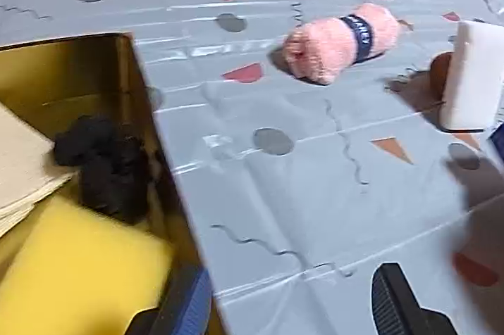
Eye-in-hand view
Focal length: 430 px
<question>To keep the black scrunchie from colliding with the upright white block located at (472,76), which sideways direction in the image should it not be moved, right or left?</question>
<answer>Right</answer>
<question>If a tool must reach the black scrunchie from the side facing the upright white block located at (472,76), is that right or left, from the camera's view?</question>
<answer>Right</answer>
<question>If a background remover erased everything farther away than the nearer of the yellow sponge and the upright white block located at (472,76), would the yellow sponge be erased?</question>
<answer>No</answer>
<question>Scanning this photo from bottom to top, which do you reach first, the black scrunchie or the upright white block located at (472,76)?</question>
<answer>The black scrunchie</answer>
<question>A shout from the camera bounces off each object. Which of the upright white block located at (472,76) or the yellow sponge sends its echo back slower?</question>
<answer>The upright white block</answer>
